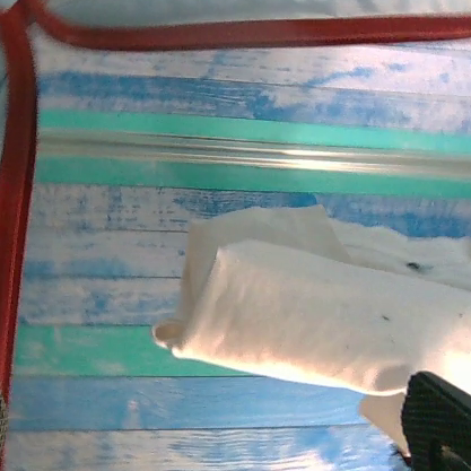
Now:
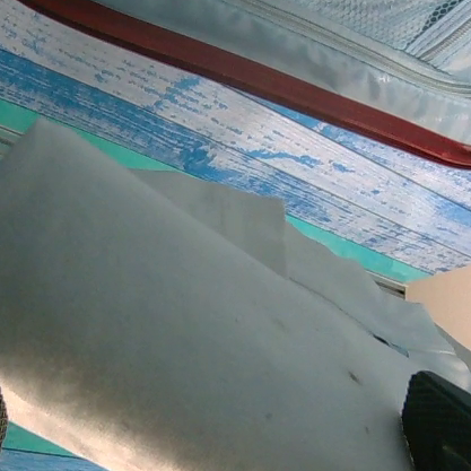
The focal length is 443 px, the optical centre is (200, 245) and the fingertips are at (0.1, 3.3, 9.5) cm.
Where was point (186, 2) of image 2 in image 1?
[185, 1]
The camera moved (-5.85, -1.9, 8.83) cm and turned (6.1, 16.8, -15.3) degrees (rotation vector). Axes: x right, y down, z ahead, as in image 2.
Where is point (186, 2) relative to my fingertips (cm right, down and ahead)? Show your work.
Same point in image 1: (185, 1)
Lens distortion: small
With the camera's turn undone = (185, 1) rotated by (-6.1, -16.8, 15.3) degrees = (115, 40)
Parallax in x = 115 − 186 = -71 px
Pixels from centre = 115 − 200 = -85 px
Depth = (focal length × move right − pixels from centre × move ahead) / parallax = (443 × (-5.85) − (-85) × 8.83) / (-71) = (-2591.55 − (-750.55)) / (-71) = -1841 / (-71) = 25.9 cm
Right of the camera ≈ -0.8 cm
Down from the camera ≈ -14.4 cm
Offset = (right, down, depth) − fingertips = (-0.8, -14.4, 25.9) − (0.1, 3.3, 9.5) = (-0.9, -17.7, 16.4) cm
Between the fingers? no
